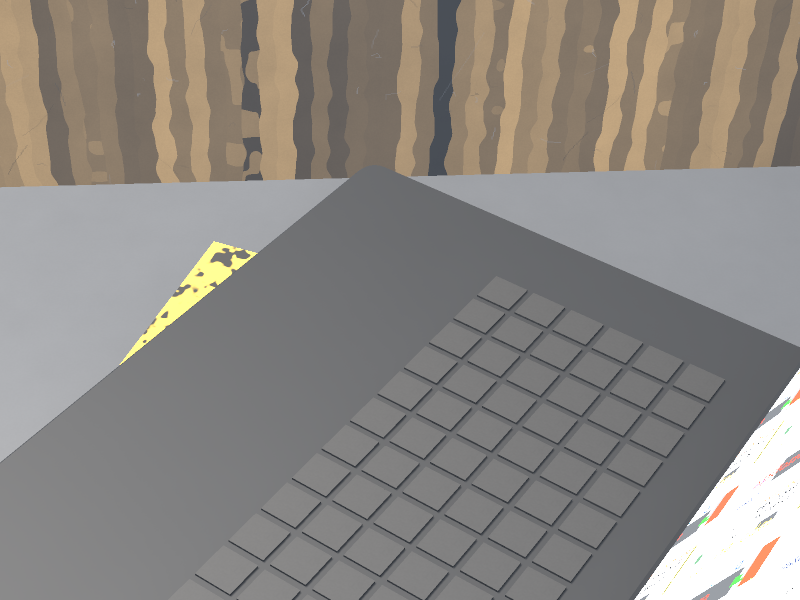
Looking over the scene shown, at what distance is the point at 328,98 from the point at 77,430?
0.28 meters

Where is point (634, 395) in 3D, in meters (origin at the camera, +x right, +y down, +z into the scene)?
(0.095, 0.039, 0.625)

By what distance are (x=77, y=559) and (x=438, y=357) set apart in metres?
0.17

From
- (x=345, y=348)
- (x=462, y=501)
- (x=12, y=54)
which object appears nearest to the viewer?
(x=462, y=501)

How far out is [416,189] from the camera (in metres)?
0.73

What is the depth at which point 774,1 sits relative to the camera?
0.80 m

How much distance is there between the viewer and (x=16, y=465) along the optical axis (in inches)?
23.02

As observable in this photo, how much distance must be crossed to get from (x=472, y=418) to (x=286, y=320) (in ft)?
0.31

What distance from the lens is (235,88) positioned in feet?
2.64

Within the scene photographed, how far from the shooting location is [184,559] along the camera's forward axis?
553mm

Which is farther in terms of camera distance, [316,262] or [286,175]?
[286,175]

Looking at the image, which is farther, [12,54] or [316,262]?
[12,54]

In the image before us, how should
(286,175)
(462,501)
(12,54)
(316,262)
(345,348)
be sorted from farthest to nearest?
(286,175), (12,54), (316,262), (345,348), (462,501)

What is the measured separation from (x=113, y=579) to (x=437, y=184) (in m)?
0.28

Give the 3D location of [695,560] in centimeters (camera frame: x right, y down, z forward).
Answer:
(9.8, 8.6, 50.7)

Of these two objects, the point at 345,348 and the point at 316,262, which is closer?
the point at 345,348

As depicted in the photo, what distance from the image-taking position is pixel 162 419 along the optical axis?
606 millimetres

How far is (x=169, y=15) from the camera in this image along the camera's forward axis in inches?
30.43

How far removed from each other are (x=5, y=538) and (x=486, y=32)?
1.244 feet

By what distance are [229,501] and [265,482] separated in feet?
0.05

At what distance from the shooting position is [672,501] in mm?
583

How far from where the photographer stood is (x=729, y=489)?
55.3 cm

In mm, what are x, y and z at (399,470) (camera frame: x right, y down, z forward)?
(0, 65, 589)
